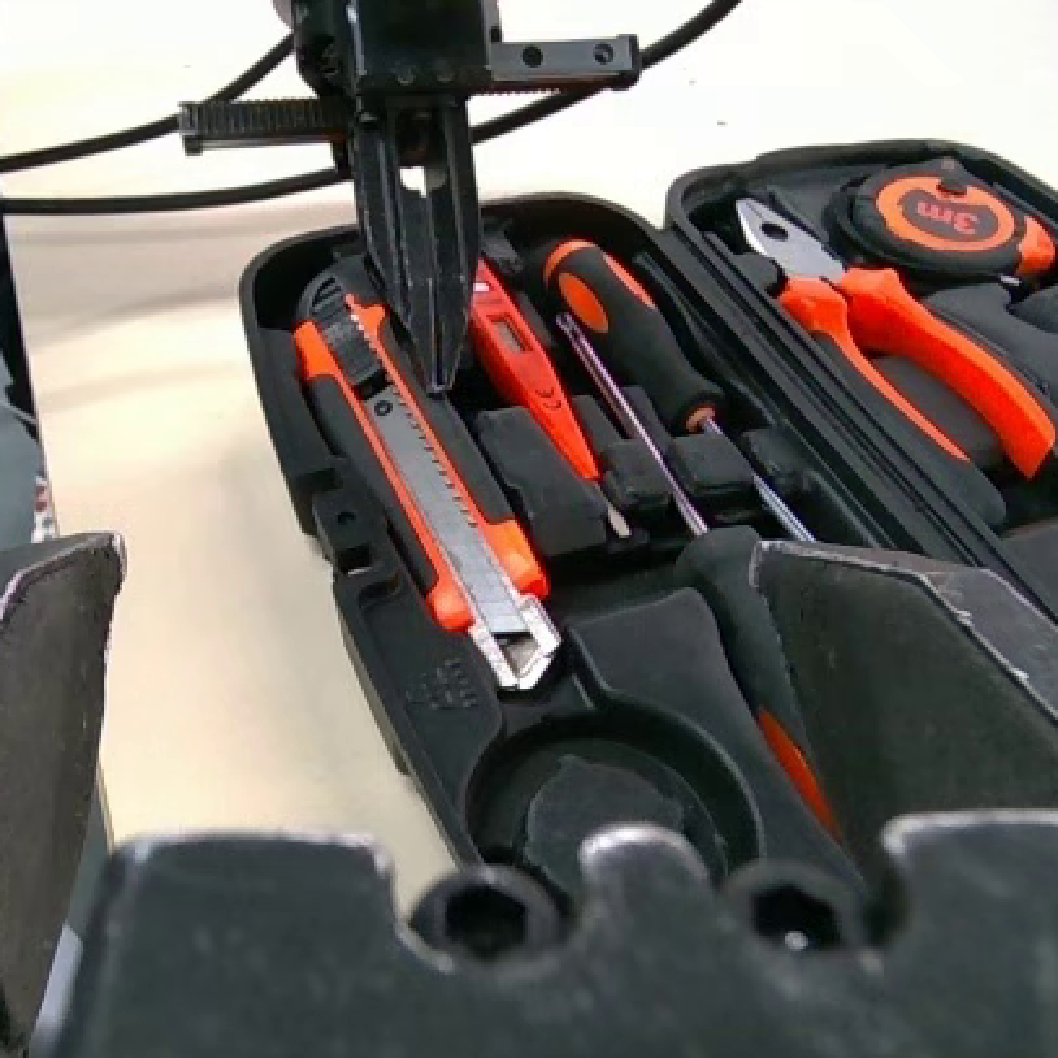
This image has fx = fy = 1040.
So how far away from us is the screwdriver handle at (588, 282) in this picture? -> 32.3cm
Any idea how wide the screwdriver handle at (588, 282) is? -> 2.1cm
